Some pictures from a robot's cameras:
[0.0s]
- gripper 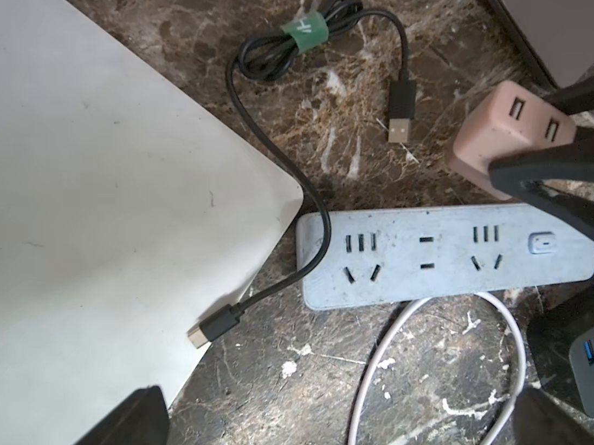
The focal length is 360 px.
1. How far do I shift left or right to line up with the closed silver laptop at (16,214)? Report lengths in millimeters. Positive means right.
-135
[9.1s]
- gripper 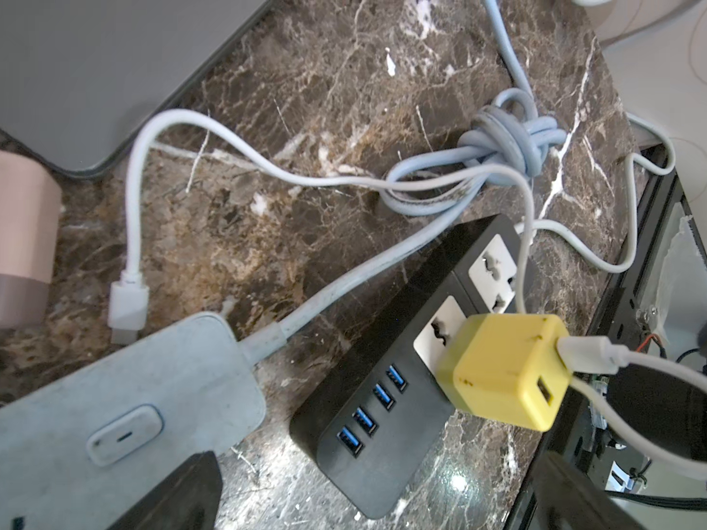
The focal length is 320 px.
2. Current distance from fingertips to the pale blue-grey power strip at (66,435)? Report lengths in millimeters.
86
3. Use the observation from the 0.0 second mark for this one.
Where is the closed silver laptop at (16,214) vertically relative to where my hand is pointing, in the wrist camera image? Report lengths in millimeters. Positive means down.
-14
